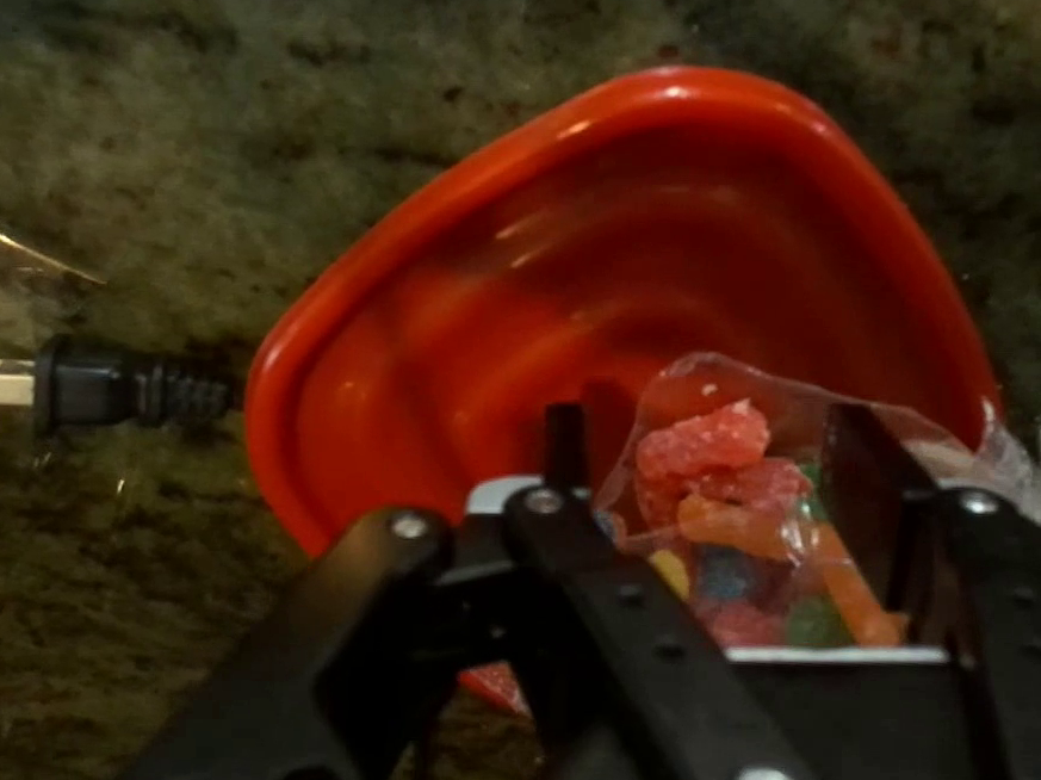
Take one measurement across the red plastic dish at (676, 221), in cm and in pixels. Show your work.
True span ≈ 13.8 cm
Edge pixels: (259, 350), (924, 238)
Span in the image = √((924 - 259)² + (350 - 238)²) = 674 px
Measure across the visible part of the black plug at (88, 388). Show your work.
True span ≈ 1.9 cm
Edge pixels: (84, 341), (91, 424)
Span in the image = √((91 - 84)² + (424 - 341)²) = 83 px
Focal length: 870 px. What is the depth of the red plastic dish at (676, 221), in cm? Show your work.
Depth = focal length × true span / span in the image = 870 × 13.8 / 674 = 17.8 cm
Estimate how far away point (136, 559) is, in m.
0.234
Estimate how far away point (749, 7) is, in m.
0.164
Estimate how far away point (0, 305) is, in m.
0.196
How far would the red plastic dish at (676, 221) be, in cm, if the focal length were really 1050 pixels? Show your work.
Depth = focal length × true span / span in the image = 1050 × 13.8 / 674 = 21.5 cm
